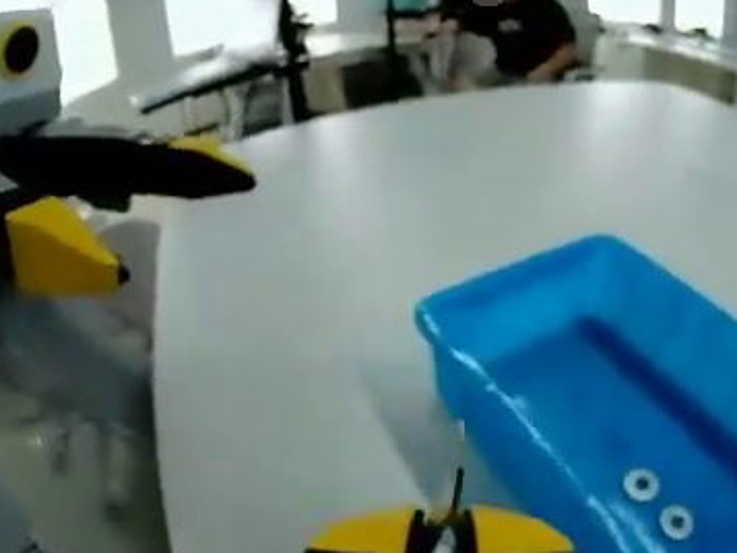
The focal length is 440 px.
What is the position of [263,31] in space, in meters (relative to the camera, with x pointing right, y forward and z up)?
(-0.204, 0.687, 0.436)

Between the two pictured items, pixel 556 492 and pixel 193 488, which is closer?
pixel 556 492

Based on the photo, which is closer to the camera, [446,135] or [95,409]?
[95,409]

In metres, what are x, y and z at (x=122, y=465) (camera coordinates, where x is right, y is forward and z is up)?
(-0.140, 0.199, -0.100)

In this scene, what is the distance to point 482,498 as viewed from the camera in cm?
16.3

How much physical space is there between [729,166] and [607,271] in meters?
0.42

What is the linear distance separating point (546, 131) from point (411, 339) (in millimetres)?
437

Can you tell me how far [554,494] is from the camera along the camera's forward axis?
12.4 centimetres

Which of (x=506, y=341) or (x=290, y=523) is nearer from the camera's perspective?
(x=290, y=523)

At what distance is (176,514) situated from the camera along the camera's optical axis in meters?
0.17

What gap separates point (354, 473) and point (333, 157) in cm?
41.8

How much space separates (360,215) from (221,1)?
12.944ft

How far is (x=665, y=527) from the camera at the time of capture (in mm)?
124

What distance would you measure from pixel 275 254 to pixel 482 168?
0.778ft

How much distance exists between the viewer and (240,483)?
0.607 ft

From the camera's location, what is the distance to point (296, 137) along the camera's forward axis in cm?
63.2

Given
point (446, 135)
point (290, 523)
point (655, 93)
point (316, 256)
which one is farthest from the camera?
point (655, 93)

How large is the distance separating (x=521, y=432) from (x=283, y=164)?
476 millimetres

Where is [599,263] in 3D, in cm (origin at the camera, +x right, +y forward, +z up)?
(12.5, 21.5, 0.8)

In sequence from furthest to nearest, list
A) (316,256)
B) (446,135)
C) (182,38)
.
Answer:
(182,38) → (446,135) → (316,256)

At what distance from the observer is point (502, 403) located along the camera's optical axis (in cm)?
13.9

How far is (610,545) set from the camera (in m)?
0.10

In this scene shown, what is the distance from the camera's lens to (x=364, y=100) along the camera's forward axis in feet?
8.47
